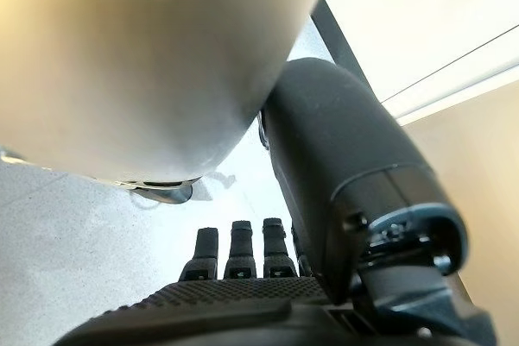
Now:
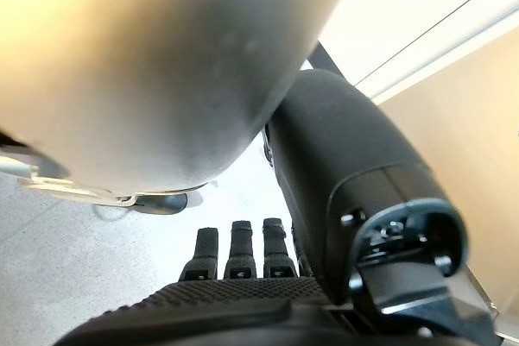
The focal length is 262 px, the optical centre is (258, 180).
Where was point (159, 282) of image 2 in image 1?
[150, 269]
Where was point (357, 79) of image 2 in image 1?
[384, 98]
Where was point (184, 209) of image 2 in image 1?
[188, 200]
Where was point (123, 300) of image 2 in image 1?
[112, 281]
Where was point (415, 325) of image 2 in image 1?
on the gripper
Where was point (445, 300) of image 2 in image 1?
on the gripper
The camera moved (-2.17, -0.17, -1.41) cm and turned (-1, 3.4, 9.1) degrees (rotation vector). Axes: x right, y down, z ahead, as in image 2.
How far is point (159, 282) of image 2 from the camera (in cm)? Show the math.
In image 1: (150, 269)
Lens distortion: small
With the camera's turn undone = (150, 269) rotated by (1, -3.4, -9.1) degrees = (148, 284)
Parallax in x = 148 - 159 = -11 px
Pixels from centre = 148 - 258 = -110 px
Depth = (focal length · move right - pixels from centre · move ahead) / parallax = (262 · (-2.17) - (-110) · (-1.41)) / (-11) = (-568.54 - 155.1) / (-11) = -723.64 / (-11) = 65.8 cm
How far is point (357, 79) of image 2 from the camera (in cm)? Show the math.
In image 1: (384, 98)
Lens distortion: small
With the camera's turn undone = (384, 98) rotated by (1, -3.4, -9.1) degrees = (352, 78)
Parallax in x = 352 - 357 = -5 px, too small to triangulate
Depth ≈ 75.2 cm
